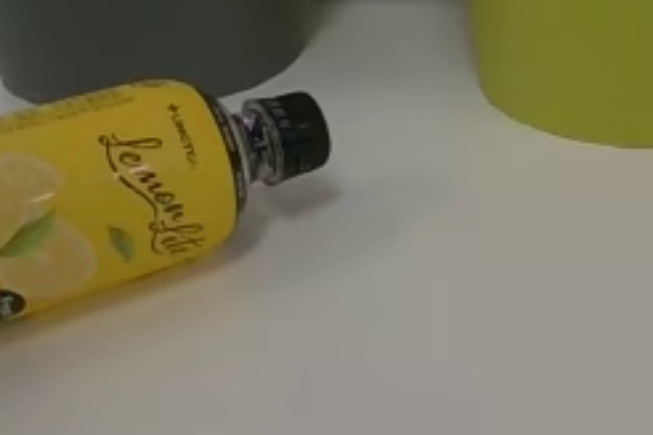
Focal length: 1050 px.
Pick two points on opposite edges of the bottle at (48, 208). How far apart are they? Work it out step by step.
Actual size ≈ 6.0 cm
Endpoints: (18, 113), (76, 295)
Apparent size = √((76 − 18)² + (295 − 113)²) = 191 px
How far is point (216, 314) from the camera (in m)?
0.342
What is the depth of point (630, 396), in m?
0.301
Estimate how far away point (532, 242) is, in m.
0.376
